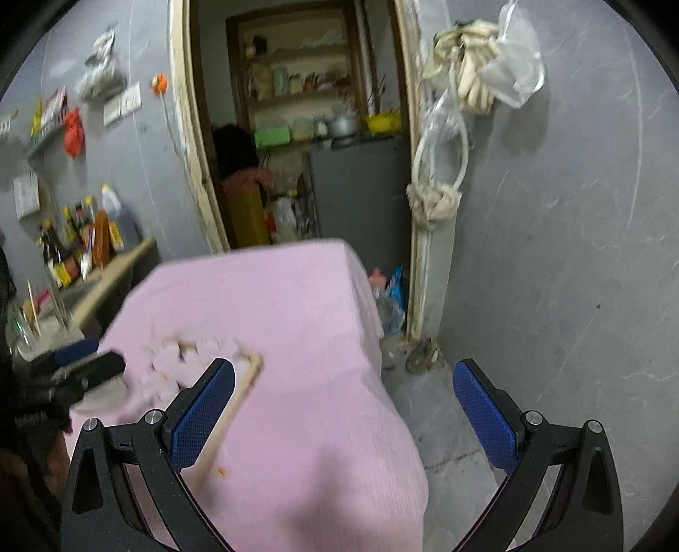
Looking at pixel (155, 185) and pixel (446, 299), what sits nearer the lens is pixel (155, 185).
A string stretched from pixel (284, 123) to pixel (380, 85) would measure 78.7 centimeters.
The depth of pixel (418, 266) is 95.2 centimeters.
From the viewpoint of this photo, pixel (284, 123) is 168.4 centimeters away.
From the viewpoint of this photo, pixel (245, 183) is 153.7 centimeters away.
